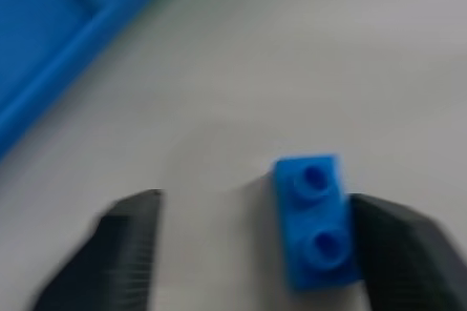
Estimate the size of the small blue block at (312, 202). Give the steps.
Real size ≈ 3.1 cm
Edges: (306, 157), (325, 287)
Size in pixels = √((325 - 306)² + (287 - 157)²) = 131 px
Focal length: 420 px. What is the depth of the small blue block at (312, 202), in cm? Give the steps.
Depth = focal length · real size / size in pixels = 420 · 3.1 / 131 = 9.9 cm
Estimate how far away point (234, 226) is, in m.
0.106
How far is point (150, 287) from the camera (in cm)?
8.9
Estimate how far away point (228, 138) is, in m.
0.110
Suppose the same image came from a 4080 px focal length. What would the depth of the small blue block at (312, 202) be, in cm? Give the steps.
Depth = focal length · real size / size in pixels = 4080 · 3.1 / 131 = 96.5 cm
